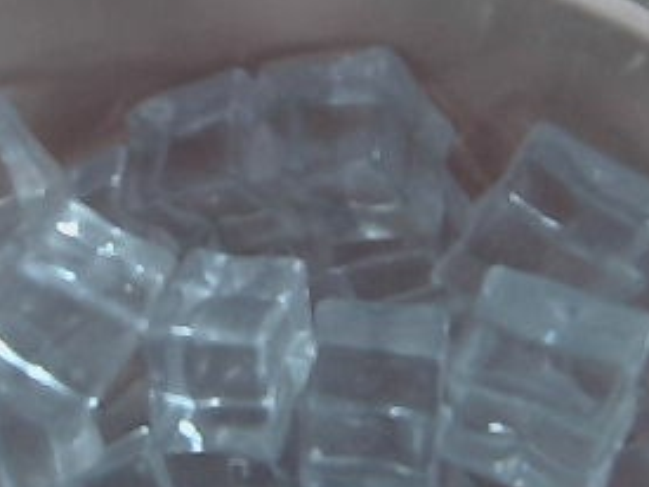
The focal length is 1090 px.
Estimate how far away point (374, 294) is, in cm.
16.2
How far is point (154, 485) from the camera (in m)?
0.16
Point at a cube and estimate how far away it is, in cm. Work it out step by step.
Location: (227, 346)
Opposite edges: (219, 451), (237, 258)
Size in the image = √((237 - 219)² + (451 - 258)²) = 194 px
Actual size ≈ 2.8 cm
Depth = focal length × actual size / size in the image = 1090 × 2.8 / 194 = 15.7 cm
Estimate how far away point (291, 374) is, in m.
0.16
